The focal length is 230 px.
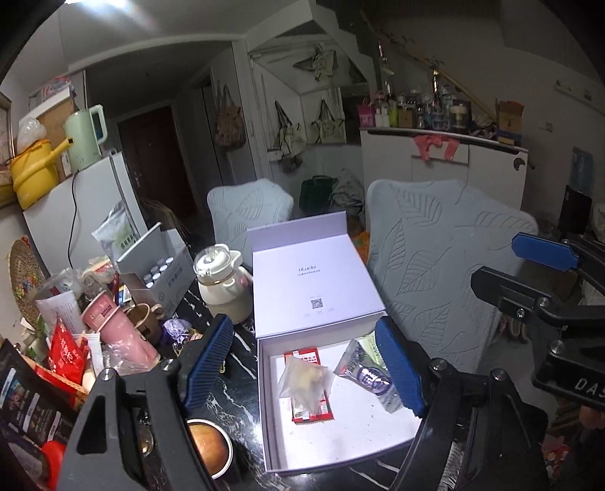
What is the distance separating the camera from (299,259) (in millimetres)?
486

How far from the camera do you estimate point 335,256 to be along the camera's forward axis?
19.00 inches

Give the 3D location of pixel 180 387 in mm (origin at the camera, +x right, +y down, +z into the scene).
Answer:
(-42, 46, 62)

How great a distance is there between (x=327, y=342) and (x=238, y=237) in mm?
475

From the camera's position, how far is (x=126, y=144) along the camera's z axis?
241.9 centimetres

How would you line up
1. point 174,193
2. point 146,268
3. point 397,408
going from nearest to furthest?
point 397,408 < point 146,268 < point 174,193

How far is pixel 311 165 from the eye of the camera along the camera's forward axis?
221.8 cm

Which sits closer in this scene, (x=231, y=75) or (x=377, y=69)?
(x=377, y=69)

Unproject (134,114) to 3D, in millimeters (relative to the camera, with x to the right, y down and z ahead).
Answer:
(-2498, -2109, 2306)

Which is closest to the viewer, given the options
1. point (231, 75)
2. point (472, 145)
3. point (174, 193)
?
point (472, 145)

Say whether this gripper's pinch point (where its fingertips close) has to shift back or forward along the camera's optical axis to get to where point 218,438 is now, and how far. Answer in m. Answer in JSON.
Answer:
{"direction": "forward", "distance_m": 0.082}

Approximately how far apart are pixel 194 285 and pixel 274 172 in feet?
5.121

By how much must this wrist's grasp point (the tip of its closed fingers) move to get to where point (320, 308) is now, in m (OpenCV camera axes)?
(0.033, 0.056, 0.260)

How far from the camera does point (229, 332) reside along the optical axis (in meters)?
0.108

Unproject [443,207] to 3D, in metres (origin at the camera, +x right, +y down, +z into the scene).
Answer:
(0.344, -0.115, 0.479)

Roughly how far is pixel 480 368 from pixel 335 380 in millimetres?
439

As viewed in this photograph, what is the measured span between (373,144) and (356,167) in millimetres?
545

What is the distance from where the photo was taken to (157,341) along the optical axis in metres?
0.429

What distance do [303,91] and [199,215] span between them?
2.540 m

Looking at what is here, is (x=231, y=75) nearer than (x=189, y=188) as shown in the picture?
Yes

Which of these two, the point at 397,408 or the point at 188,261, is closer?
the point at 397,408

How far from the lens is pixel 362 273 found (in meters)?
0.438

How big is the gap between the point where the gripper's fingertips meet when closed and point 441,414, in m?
0.094

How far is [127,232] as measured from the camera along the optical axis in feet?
1.682

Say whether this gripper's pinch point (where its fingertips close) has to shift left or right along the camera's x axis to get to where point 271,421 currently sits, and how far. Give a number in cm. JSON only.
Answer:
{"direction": "left", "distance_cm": 4.4}

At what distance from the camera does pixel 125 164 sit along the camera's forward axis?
2.157 feet

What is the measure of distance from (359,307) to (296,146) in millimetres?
1928
